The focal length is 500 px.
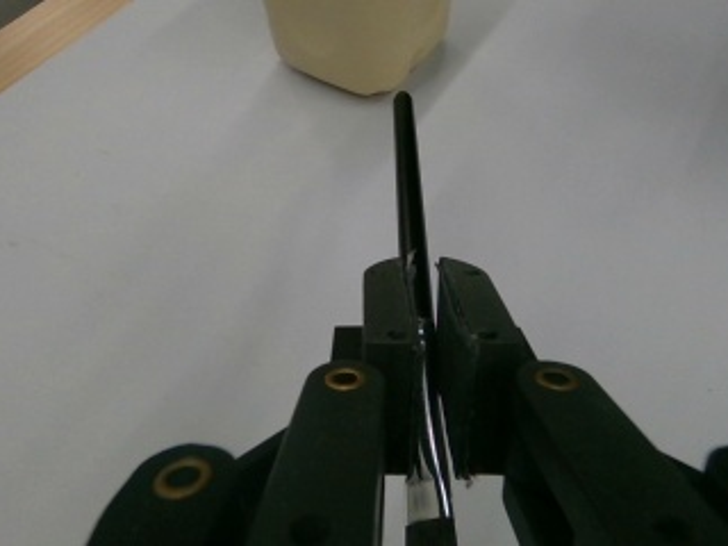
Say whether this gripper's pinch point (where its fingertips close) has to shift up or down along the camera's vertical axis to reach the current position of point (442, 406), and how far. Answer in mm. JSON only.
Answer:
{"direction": "down", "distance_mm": 17}

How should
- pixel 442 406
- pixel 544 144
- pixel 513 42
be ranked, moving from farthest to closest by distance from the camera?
pixel 513 42, pixel 544 144, pixel 442 406

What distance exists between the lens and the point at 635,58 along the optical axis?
27.6 cm

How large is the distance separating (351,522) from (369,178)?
0.207 m

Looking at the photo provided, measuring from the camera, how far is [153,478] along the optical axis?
5.8 centimetres

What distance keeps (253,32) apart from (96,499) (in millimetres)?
266

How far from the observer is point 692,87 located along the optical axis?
0.860 feet

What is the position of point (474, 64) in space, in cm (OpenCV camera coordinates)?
(6.3, -11.9, 28.1)

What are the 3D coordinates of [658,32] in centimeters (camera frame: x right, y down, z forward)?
(17.4, -14.1, 28.6)

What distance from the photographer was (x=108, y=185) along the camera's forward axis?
252 mm

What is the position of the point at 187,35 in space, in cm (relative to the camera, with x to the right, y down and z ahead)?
(-11.0, -14.9, 31.0)

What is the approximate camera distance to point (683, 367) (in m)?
0.188

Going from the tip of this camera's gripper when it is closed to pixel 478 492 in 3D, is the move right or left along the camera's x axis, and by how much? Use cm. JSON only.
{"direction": "right", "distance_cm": 2.9}

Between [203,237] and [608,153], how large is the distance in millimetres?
202

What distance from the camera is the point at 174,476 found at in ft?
0.193

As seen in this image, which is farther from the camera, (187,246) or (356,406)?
(187,246)

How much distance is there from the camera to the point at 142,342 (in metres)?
0.207

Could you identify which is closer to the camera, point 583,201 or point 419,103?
point 583,201

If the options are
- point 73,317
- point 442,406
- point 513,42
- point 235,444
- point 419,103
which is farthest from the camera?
point 513,42

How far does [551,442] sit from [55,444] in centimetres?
19.5

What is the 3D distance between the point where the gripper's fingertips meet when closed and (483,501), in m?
0.096

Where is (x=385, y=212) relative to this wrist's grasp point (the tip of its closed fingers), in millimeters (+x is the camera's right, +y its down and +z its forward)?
(-1, -36, 119)

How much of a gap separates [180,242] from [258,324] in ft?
0.194

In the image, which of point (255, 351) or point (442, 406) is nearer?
point (442, 406)

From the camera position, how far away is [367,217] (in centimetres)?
23.2

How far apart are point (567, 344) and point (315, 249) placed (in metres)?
0.115

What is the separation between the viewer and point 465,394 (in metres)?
0.079
